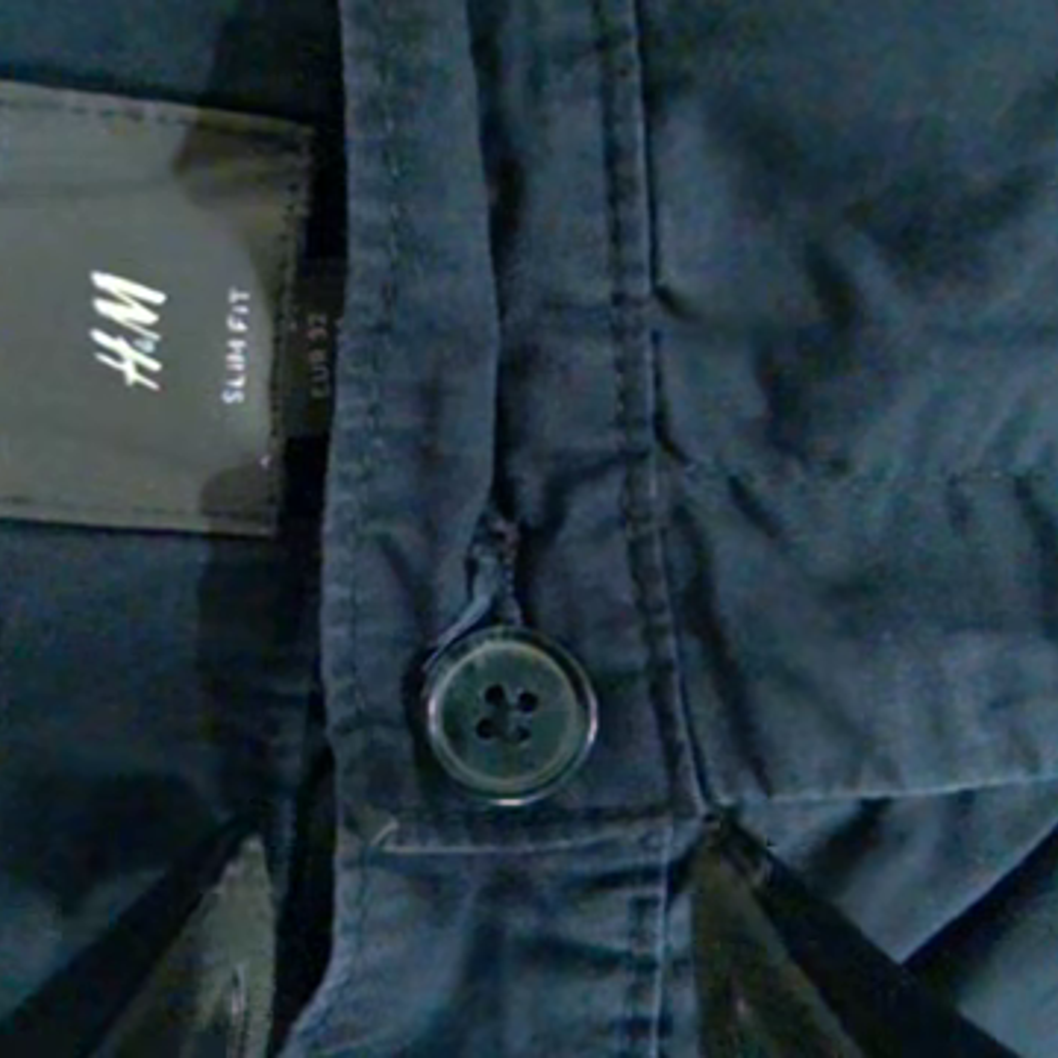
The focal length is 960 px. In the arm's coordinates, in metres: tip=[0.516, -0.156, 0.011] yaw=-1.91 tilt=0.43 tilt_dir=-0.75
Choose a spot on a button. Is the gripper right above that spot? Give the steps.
Button: pixel (506, 718)
Where the gripper would land: (470, 850)
Gap right in the picture: about 0.004 m
Gap up in the picture: about 0.014 m
Picture right, in the arm's axes = (cos(yaw), sin(yaw)) = (cos(-1.91), sin(-1.91)) = (-0.333, -0.943)
Picture up, in the arm's axes = (-sin(yaw), cos(yaw)) = (0.943, -0.333)
Move = gap right * picture right + gap up * picture up = 0.004 * (-0.333, -0.943) + 0.014 * (0.943, -0.333) = (0.012, -0.008) m
Goal = tip + move = (0.516, -0.156) + (0.012, -0.008) = (0.528, -0.164) m
Distance to move = sqrt(0.012^2 + (-0.008)^2) = 0.014 m
Lined up (within 0.02 m)? 0.014 < 0.02, so yes
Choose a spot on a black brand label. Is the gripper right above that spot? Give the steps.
Black brand label: pixel (127, 348)
Where the gripper would land: (470, 850)
Gap right in the picture: about -0.034 m
Gap up in the picture: about 0.051 m
Picture right, in the arm's axes = (cos(yaw), sin(yaw)) = (cos(-1.91), sin(-1.91)) = (-0.333, -0.943)
Picture up, in the arm's axes = (-sin(yaw), cos(yaw)) = (0.943, -0.333)
Move = gap right * picture right + gap up * picture up = -0.034 * (-0.333, -0.943) + 0.051 * (0.943, -0.333) = (0.059, 0.015) m
Goal = tip + move = (0.516, -0.156) + (0.059, 0.015) = (0.575, -0.141) m
Distance to move = sqrt(0.059^2 + 0.015^2) = 0.061 m
Lined up (within 0.02 m)? 0.061 >= 0.02, so no
